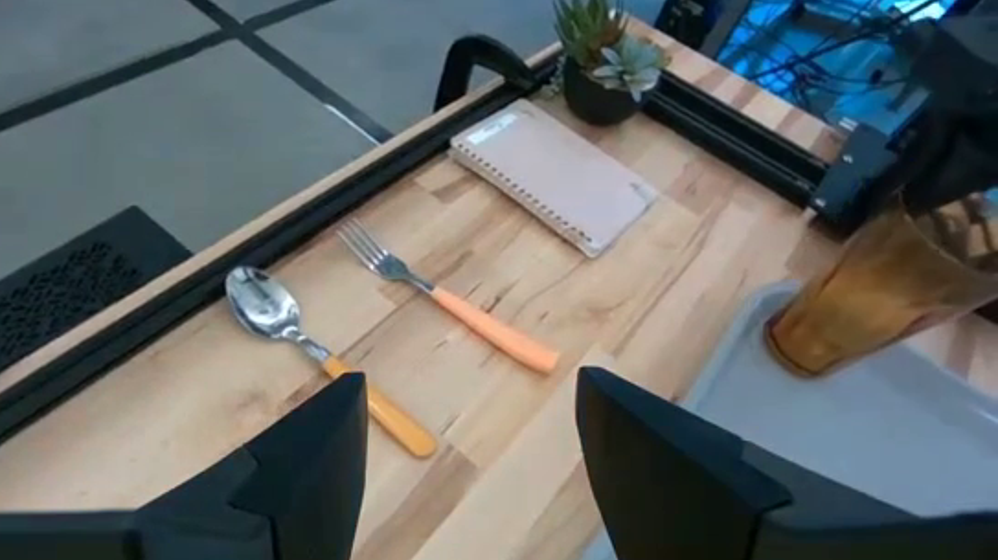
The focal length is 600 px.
The amber cup located at (910, 278) is how far from the camera? In millimetres, please. Roughly is fine. Format: JSON -> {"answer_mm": 387}
distance left right from fingers to the spoon located at (265, 307)? In millimetres, please. Roughly is fine. Format: JSON Positive means right. -> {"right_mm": -122}
What's the approach distance from the fingertips to the spoon located at (265, 307)? In millimetres, please. Roughly is fine. Format: JSON -> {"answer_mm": 310}
Would lining up on the amber cup located at (910, 278) mean heading right? Format: JSON -> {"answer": true}
